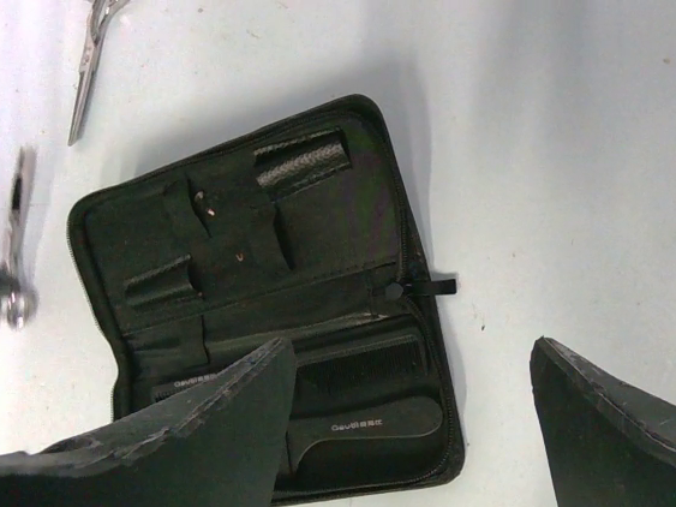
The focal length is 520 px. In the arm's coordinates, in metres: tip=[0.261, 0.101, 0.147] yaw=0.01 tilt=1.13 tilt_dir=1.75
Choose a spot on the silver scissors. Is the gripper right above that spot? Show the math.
Silver scissors: pixel (93, 53)
Going straight down, the gripper lands at: (496, 373)
Error right in the image ≈ -0.314 m
Error up in the image ≈ 0.257 m
Image right, in the arm's axes = (cos(yaw), sin(yaw)) = (cos(0.01), sin(0.01)) = (1.000, 0.010)
Image up, in the arm's axes = (-sin(yaw), cos(yaw)) = (-0.010, 1.000)
Move = error right × image right + error up × image up = -0.314 × (1.000, 0.010) + 0.257 × (-0.010, 1.000) = (-0.317, 0.254) m
Target = tip + move = (0.261, 0.101) + (-0.317, 0.254) = (-0.056, 0.355) m
Distance to move = √((-0.317)² + 0.254²) = 0.406 m
Lined up (within 0.02 m)? 0.406 ≥ 0.02, so no
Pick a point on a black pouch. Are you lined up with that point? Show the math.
Black pouch: pixel (249, 246)
Going straight down, the gripper lands at: (496, 373)
Error right in the image ≈ -0.139 m
Error up in the image ≈ 0.074 m
Image right, in the arm's axes = (cos(yaw), sin(yaw)) = (cos(0.01), sin(0.01)) = (1.000, 0.010)
Image up, in the arm's axes = (-sin(yaw), cos(yaw)) = (-0.010, 1.000)
Move = error right × image right + error up × image up = -0.139 × (1.000, 0.010) + 0.074 × (-0.010, 1.000) = (-0.140, 0.073) m
Target = tip + move = (0.261, 0.101) + (-0.140, 0.073) = (0.121, 0.174) m
Distance to move = √((-0.140)² + 0.073²) = 0.158 m
Lined up (within 0.02 m)? 0.158 ≥ 0.02, so no
